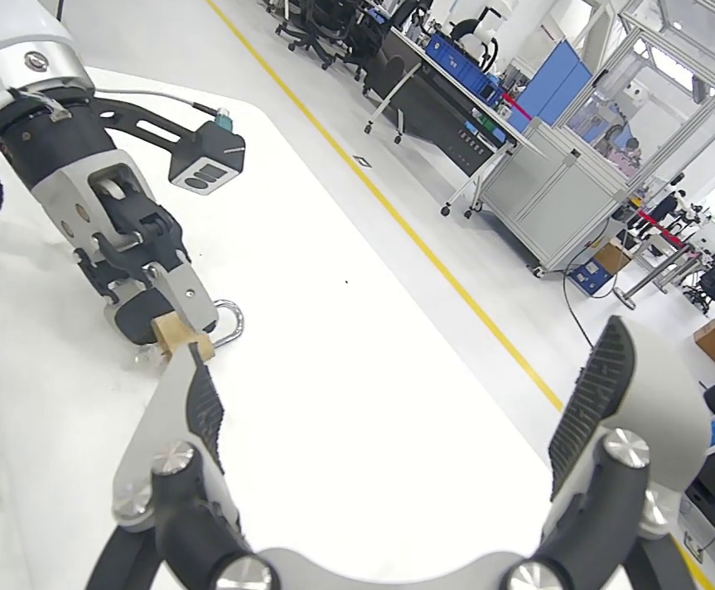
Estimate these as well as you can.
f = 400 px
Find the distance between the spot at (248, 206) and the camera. 50.0 centimeters
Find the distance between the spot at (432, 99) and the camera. 321.9 centimeters
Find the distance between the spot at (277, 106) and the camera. 292.2 centimeters
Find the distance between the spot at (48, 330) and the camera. 27.9 centimeters
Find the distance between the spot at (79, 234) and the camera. 24.7 centimeters
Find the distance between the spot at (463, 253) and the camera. 272.4 centimeters
